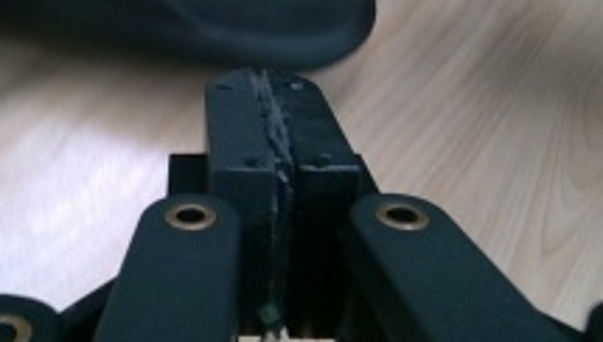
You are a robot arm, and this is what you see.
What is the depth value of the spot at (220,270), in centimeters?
Depth: 6.5 centimeters.
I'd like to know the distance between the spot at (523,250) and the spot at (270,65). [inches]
5.4 inches
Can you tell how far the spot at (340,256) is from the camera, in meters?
Roughly 0.085 meters.
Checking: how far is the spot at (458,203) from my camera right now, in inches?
Depth: 11.1 inches.
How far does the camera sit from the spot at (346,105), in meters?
I'd estimate 0.283 meters.
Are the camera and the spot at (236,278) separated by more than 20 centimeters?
No
